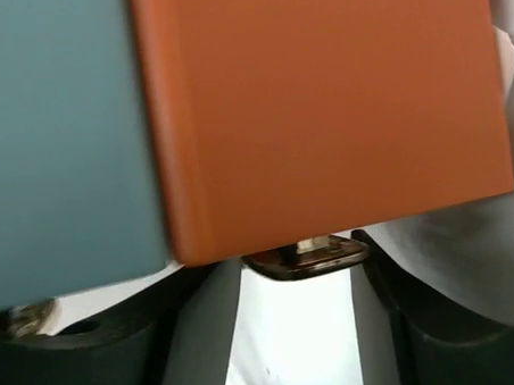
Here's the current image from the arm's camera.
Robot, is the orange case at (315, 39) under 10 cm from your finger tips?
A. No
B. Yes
B
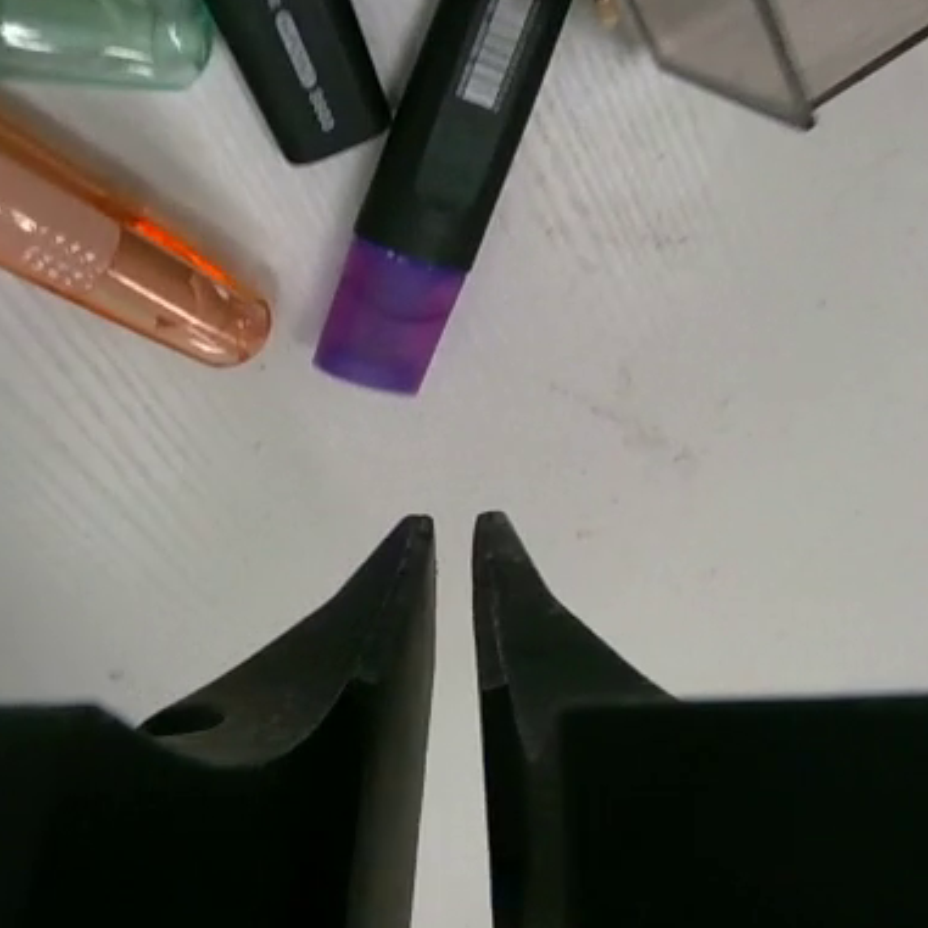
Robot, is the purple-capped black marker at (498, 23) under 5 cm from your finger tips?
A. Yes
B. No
B
